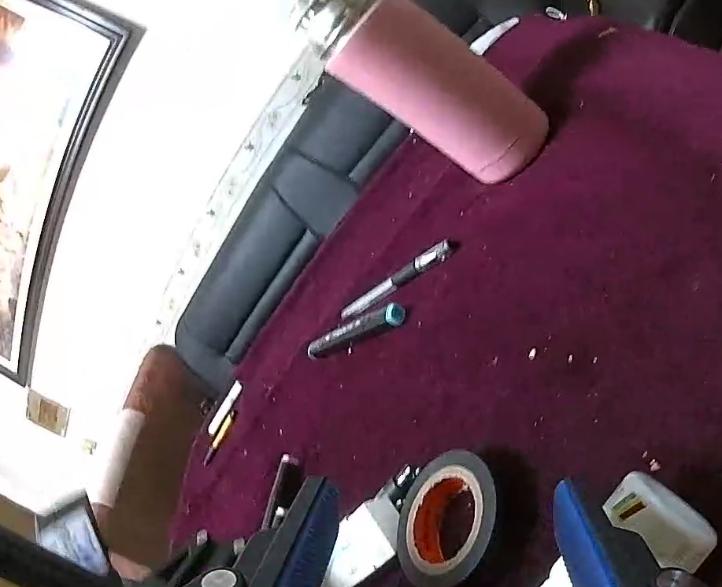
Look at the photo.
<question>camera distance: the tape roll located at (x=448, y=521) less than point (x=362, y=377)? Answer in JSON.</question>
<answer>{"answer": true}</answer>
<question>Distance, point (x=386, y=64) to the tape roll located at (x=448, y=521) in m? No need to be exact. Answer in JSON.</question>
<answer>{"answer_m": 0.24}</answer>
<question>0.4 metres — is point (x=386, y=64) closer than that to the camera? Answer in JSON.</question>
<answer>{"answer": true}</answer>
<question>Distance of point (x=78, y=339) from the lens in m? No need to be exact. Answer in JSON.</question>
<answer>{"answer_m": 1.97}</answer>
